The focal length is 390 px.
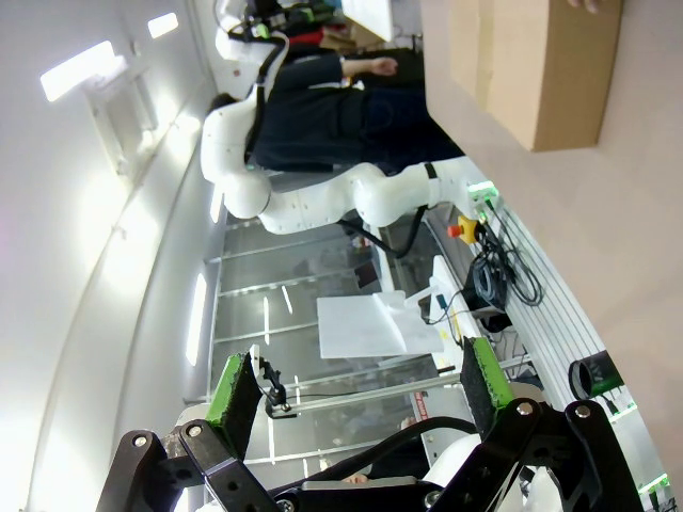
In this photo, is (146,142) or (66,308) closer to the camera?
(66,308)

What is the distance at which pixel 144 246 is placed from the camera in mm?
3230

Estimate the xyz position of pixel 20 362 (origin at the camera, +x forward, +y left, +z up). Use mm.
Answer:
(1570, 1771, -543)

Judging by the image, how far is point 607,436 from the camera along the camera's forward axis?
0.07 meters

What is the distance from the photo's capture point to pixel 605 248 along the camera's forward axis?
0.43 m

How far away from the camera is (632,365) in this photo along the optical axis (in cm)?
39.1

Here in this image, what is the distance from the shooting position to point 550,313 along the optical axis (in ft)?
2.77

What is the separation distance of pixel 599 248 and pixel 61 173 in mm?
3018

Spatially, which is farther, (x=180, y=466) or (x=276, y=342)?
(x=276, y=342)

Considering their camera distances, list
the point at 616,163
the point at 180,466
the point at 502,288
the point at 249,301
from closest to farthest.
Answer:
the point at 180,466 < the point at 616,163 < the point at 502,288 < the point at 249,301

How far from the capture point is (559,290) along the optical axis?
78.5 centimetres

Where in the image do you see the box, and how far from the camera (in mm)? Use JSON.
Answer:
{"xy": [528, 64], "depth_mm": 344}

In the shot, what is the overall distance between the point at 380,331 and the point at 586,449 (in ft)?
4.15

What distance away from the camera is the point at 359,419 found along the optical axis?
335.8 centimetres

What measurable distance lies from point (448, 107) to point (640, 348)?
710 mm

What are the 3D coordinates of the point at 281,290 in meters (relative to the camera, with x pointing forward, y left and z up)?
(4.692, 0.729, -0.326)

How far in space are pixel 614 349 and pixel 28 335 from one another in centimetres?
252.2

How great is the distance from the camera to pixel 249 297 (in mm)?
4633
